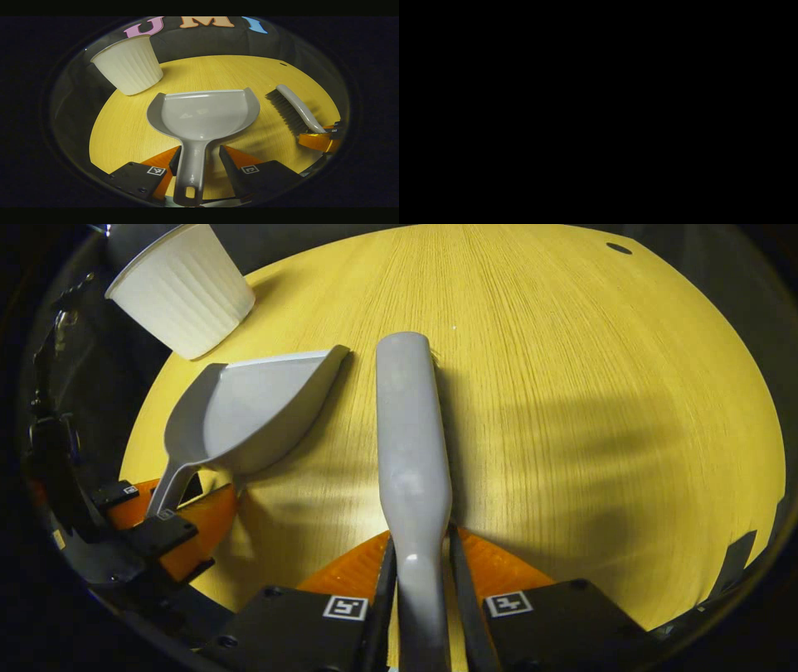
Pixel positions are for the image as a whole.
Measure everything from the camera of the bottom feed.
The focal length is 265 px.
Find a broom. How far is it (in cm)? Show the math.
Position in the image: (409, 450)
Edges: (388, 527), (449, 521)
Apparent span = √((449 - 388)² + (527 - 521)²) = 61 px
True span ≈ 2.7 cm
Distance from the camera = focal length × true span / apparent span = 265 × 2.7 / 61 = 11.7 cm
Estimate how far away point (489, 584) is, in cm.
7.8
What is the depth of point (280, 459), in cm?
20.2
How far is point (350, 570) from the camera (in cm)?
9.1
